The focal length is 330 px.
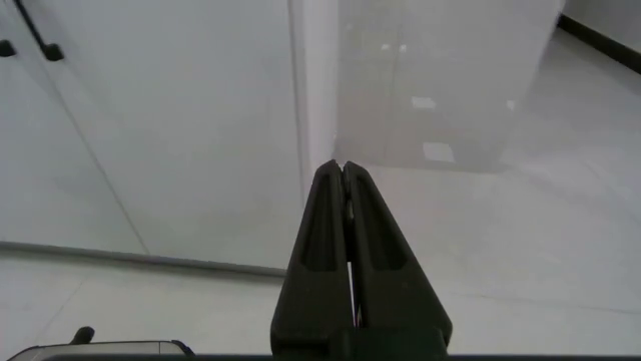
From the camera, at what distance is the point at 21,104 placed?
1.806ft

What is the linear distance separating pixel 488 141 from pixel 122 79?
107.0cm

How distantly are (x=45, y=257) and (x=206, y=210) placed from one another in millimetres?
617

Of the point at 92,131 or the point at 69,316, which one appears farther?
the point at 69,316

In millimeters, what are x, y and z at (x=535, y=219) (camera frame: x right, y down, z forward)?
(618, 104, 941)

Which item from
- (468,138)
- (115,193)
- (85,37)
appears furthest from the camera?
(468,138)

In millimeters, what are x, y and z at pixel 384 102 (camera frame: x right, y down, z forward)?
(210, -258, 1066)

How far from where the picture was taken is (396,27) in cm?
91.8

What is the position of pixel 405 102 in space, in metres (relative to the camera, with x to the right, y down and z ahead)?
(0.276, -0.256, 1.059)

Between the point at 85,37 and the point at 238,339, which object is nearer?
the point at 85,37

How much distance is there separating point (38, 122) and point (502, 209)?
1.12 m

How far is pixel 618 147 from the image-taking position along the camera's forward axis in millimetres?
1155

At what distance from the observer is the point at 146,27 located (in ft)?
1.38

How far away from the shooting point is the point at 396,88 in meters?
1.03

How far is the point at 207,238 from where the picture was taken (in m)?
0.69

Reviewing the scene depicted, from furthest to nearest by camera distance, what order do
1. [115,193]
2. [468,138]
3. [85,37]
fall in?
[468,138] → [115,193] → [85,37]

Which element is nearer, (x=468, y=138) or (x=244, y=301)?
(x=244, y=301)

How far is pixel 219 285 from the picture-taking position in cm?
81.5

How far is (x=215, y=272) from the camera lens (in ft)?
2.77

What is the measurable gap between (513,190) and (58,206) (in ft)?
3.97

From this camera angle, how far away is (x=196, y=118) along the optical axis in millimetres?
499

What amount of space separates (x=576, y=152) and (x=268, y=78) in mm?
1189

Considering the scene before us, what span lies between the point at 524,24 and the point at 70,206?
1.20 m
